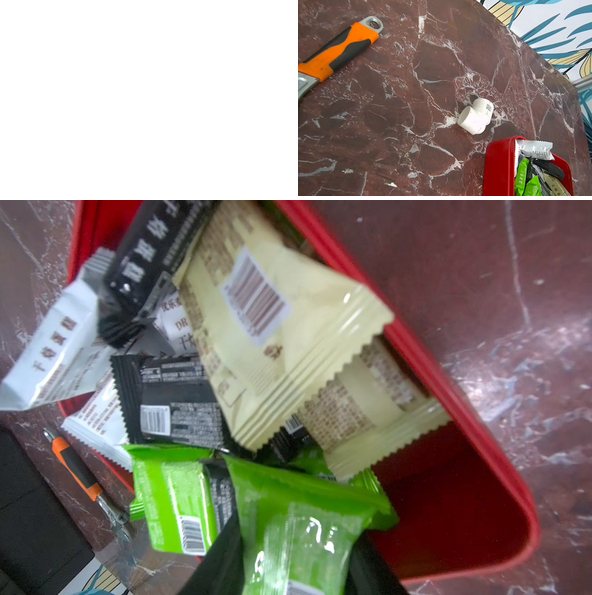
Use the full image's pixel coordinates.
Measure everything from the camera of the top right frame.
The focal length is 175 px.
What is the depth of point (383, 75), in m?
0.237
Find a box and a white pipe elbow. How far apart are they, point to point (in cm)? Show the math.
Box: at (497, 195), depth ≈ 25.8 cm
White pipe elbow: at (474, 117), depth ≈ 27.0 cm
Difference across the image ≈ 11.3 cm
Depth difference = 27.0 - 25.8 = 1.2 cm
Straight-line distance = sqrt(difference across the image^2 + depth difference^2) = sqrt(11.3^2 + 1.2^2) = 11.4 cm
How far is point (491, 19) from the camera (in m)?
0.437
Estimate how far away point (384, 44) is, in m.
0.249
